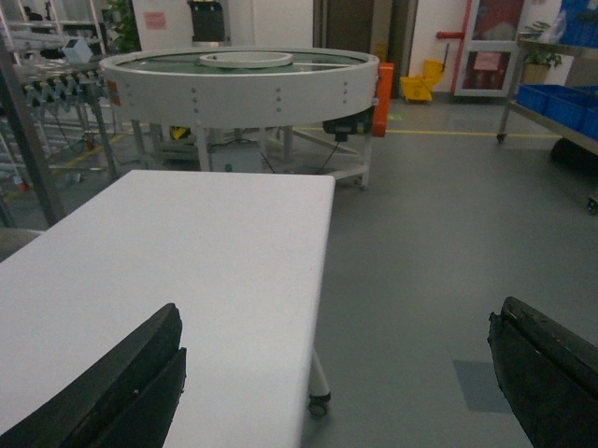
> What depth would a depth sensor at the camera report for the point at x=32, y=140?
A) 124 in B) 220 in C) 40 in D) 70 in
C
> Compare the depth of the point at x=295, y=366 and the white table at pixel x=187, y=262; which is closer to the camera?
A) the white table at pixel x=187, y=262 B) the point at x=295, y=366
B
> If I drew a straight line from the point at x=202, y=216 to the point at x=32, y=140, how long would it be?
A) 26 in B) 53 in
A
